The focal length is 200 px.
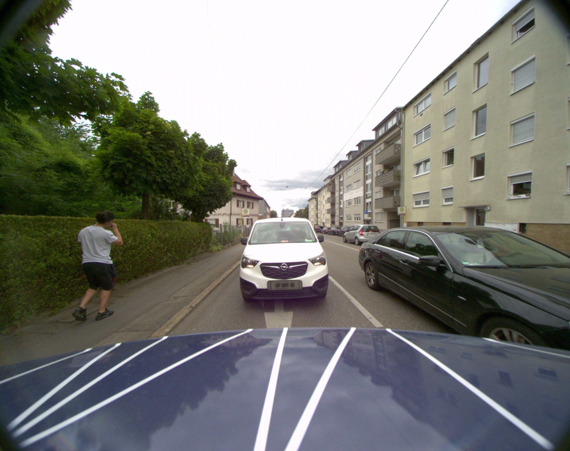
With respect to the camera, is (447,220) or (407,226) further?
(407,226)

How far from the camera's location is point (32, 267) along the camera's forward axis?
2.98 metres

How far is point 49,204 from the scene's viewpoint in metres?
7.03

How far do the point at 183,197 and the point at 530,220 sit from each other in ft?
54.0

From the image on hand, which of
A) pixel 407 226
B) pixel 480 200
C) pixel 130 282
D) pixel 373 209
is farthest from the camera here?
pixel 373 209

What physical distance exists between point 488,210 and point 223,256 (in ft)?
52.8

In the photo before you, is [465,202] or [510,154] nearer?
[510,154]

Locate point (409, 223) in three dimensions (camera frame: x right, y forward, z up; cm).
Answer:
(1241, 2012, 39)

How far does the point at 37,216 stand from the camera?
786 cm

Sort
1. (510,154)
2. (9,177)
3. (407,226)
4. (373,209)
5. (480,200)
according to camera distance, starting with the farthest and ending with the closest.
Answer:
(373,209)
(407,226)
(480,200)
(510,154)
(9,177)

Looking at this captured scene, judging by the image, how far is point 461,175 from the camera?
1428cm

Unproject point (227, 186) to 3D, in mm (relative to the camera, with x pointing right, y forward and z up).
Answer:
(-2972, 10085, 2051)

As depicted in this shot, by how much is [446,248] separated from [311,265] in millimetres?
2276

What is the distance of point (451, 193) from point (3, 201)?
24.0 m

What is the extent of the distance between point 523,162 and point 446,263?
12.5m

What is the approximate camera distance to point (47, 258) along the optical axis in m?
3.16

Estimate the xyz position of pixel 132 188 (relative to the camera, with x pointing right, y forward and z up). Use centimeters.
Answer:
(-400, 523, 101)

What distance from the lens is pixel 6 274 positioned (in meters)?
2.71

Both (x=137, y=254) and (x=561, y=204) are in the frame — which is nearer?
(x=137, y=254)

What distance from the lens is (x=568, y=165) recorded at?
895 centimetres

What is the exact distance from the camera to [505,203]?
1150 centimetres

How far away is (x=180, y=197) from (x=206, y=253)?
4.66 m

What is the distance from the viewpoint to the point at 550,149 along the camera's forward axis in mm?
9549
